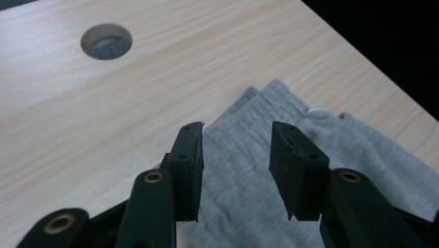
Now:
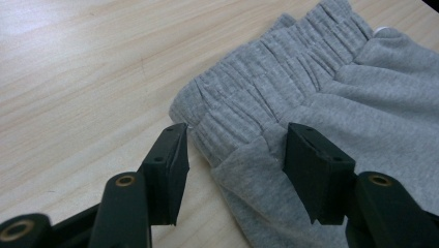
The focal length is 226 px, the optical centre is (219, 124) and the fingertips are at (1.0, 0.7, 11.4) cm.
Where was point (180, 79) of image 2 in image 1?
[163, 143]
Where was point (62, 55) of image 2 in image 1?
[64, 125]
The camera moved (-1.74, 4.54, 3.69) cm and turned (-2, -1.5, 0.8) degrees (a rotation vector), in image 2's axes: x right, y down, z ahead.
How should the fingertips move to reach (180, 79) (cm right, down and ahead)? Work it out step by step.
Same point in image 1: (163, 143)
Lens distortion: small
With the camera's turn undone = (163, 143) rotated by (2, 1.5, -0.8) degrees = (170, 136)
Disparity in y = 136 - 79 = 57 px
Pixels from centre = 136 - 124 = 12 px
Depth = (focal length * move down - pixels from centre * move ahead) / disparity = (226 * 4.54 - 12 * 3.69) / 57 = (1026.04 - 44.28) / 57 = 981.76 / 57 = 17.2 cm
Right of the camera = (x - centre x) * depth / focal length = (180 - 219) * 17.2 / 226 = -3.0 cm
Down from the camera = (y - centre y) * depth / focal length = (79 - 124) * 17.2 / 226 = -3.4 cm
Offset = (right, down, depth) - fingertips = (-3.0, -3.4, 17.2) - (1.0, 0.7, 11.4) = (-4.0, -4.1, 5.8) cm
Between the fingers? no
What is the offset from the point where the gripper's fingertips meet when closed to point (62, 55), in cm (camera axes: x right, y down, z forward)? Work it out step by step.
Same point in image 1: (64, 125)
Lens distortion: small
With the camera's turn undone = (64, 125) rotated by (2, 1.5, -0.8) degrees = (72, 119)
Disparity in y = 119 - 55 = 64 px
Pixels from centre = 119 - 124 = -5 px
Depth = (focal length * move down - pixels from centre * move ahead) / disparity = (226 * 4.54 - (-5) * 3.69) / 64 = (1026.04 - (-18.45)) / 64 = 1044.49 / 64 = 16.3 cm
Right of the camera: about -11.5 cm
Down from the camera: about -5.1 cm
Offset = (right, down, depth) - fingertips = (-11.5, -5.1, 16.3) - (1.0, 0.7, 11.4) = (-12.5, -5.8, 4.9) cm
Between the fingers? no
